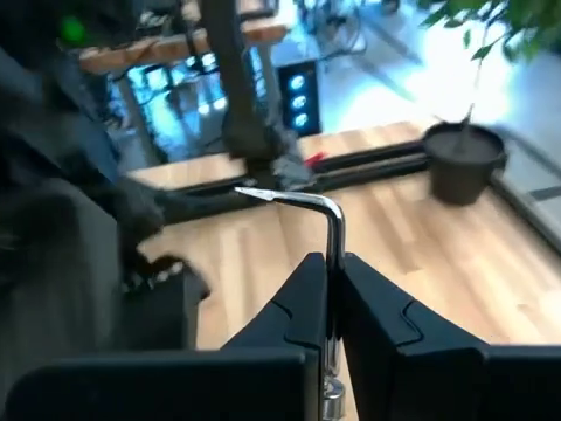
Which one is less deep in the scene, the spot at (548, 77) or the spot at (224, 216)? the spot at (224, 216)
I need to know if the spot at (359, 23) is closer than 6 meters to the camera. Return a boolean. true
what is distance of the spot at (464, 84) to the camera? around 2.68 meters
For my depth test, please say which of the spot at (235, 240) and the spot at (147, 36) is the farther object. the spot at (147, 36)
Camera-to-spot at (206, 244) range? around 0.60 meters
